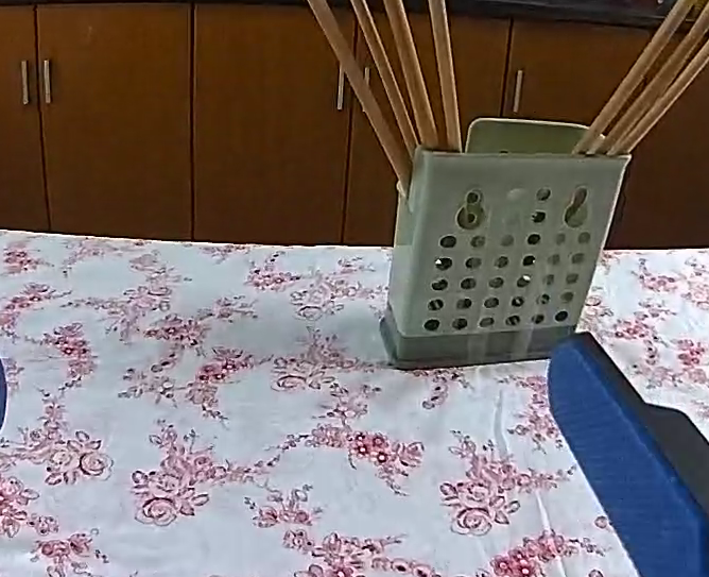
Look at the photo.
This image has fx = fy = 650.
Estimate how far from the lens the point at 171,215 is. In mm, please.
1594 mm

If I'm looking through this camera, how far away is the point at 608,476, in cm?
10 cm

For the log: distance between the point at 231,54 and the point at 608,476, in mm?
1462 mm

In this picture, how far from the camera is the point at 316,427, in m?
0.36 m

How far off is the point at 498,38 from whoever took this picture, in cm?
147 cm

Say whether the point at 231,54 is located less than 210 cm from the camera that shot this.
Yes

